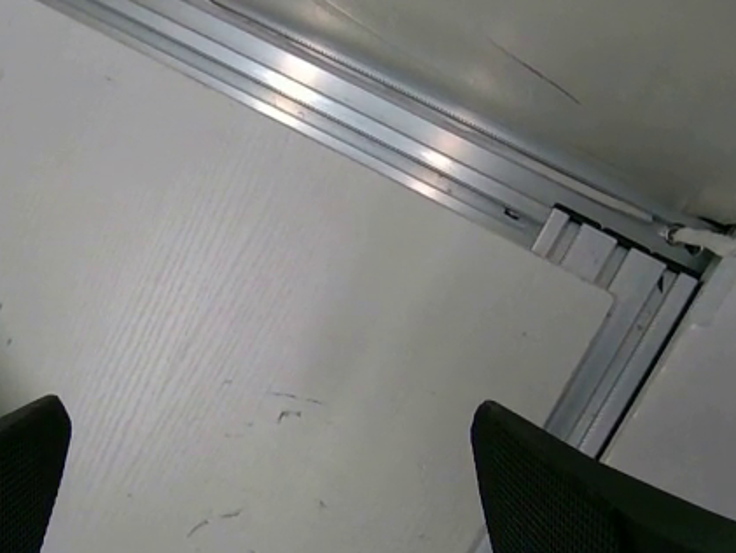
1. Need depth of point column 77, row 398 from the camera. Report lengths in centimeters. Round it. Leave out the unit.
38
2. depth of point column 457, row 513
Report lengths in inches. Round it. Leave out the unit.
15
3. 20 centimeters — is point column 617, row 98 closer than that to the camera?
no
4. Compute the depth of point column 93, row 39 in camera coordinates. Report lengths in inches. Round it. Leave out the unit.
15
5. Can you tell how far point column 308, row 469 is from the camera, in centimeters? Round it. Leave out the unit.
37
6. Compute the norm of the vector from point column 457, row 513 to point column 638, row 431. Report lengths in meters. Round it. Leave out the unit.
0.10
